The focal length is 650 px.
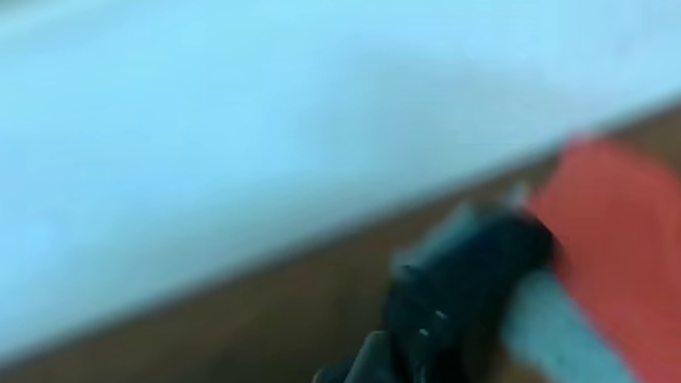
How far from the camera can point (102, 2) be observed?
50.8cm

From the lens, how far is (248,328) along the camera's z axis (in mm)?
714

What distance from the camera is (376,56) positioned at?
0.597 meters

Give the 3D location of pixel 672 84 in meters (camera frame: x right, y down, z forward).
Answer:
(0.389, -0.124, 0.718)

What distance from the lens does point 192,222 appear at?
27.31 inches

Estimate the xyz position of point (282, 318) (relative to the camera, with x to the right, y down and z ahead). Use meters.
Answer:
(-0.060, 0.134, 0.711)

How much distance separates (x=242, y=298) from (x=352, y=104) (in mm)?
258

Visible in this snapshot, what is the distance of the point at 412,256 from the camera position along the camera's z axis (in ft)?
2.332

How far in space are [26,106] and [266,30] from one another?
206 millimetres

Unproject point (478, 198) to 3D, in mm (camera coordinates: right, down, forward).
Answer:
(158, 8, 731)

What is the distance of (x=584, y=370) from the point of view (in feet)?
1.872

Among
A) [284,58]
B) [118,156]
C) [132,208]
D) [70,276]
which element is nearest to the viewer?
[284,58]

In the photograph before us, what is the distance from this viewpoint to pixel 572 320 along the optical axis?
0.599m

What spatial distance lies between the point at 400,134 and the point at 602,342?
0.916 feet

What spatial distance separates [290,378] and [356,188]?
20.5 centimetres

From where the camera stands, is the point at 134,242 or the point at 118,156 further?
the point at 134,242

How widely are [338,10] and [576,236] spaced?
1.086 ft

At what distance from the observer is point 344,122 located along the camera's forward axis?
645 millimetres

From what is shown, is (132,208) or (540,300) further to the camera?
(132,208)

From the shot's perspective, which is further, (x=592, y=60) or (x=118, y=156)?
(x=592, y=60)

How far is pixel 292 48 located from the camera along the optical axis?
57.1 centimetres

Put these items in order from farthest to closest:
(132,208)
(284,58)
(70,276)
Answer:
(70,276), (132,208), (284,58)

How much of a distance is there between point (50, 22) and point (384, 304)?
402 mm
